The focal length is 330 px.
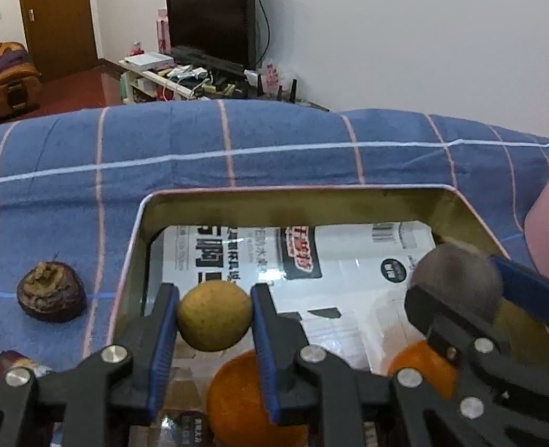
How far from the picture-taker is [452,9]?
0.743 meters

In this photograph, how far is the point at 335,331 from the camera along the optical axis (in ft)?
0.545

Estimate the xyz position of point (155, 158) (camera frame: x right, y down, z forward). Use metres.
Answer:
(-0.078, -0.043, 0.201)

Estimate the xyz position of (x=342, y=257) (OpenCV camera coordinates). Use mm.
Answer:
(44, 21, 204)

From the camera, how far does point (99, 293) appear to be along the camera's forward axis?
16.7 centimetres

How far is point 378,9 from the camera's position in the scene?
93.4 cm

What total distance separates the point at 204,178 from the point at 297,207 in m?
0.064

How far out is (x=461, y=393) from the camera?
7.9 cm

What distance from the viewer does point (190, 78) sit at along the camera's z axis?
1.469 meters

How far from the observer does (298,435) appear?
0.329 ft

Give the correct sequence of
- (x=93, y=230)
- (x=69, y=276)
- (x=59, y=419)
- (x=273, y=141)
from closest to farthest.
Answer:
(x=59, y=419) → (x=69, y=276) → (x=93, y=230) → (x=273, y=141)

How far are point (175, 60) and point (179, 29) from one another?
211mm

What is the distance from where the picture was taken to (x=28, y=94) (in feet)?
7.168

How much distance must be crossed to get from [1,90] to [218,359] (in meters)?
3.248

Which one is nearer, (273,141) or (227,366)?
(227,366)

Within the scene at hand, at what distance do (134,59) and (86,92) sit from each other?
54.47 inches

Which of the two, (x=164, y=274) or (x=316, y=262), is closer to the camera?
(x=164, y=274)

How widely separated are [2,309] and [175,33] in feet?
6.508

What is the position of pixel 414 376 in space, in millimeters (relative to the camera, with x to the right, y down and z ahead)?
(39, 39, 73)

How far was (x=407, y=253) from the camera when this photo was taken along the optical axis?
0.212 metres

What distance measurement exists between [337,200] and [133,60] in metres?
2.109

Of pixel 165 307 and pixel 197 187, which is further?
pixel 197 187

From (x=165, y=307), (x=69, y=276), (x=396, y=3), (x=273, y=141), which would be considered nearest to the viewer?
(x=165, y=307)
